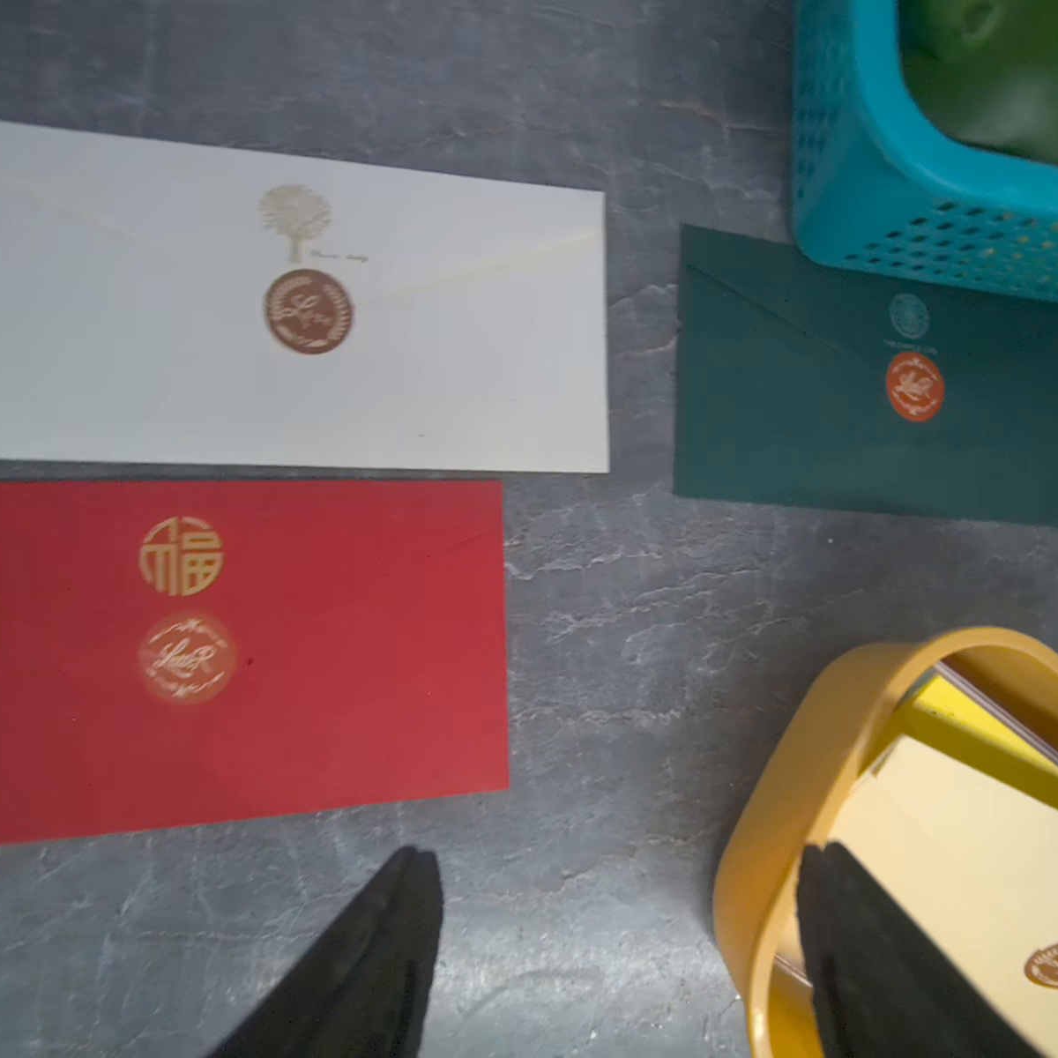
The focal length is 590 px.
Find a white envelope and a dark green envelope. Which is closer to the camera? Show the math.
White envelope: pixel (131, 248), depth ≈ 20.8 cm
Dark green envelope: pixel (795, 332), depth ≈ 26.1 cm
Compare the depths: 20.8 < 26.1
Closer: white envelope
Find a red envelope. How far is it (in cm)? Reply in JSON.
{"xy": [67, 659], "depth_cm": 19.7}
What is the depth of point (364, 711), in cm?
21.5
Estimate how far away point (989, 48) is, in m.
0.18
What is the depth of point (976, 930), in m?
0.21
